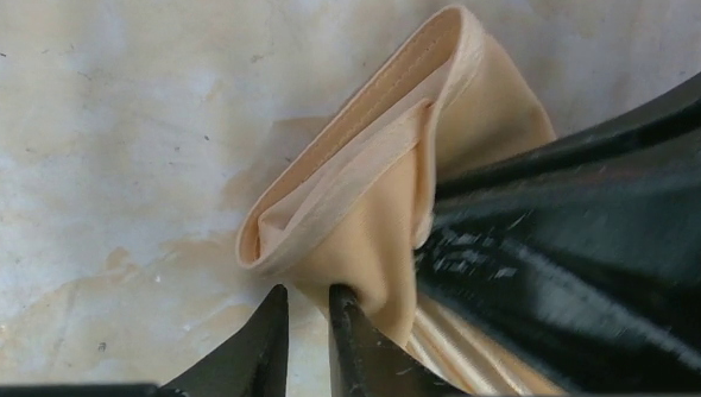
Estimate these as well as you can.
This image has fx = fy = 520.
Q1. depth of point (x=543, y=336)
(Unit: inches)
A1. 4.9 inches.

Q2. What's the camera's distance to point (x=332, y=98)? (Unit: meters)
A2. 0.146 meters.

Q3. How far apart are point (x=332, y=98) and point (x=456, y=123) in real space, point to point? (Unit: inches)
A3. 1.4 inches.

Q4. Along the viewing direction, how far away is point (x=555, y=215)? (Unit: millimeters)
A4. 113 millimeters.

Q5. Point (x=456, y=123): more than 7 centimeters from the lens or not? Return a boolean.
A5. True

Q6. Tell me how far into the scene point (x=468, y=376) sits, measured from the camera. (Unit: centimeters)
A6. 14.5 centimeters.

